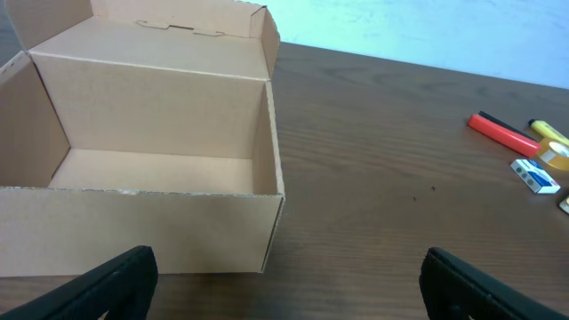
Compared with the fingertips, the box at column 528, row 169 sits off to the side by 13 inches right.
The depth of the box at column 528, row 169 is 15 inches.
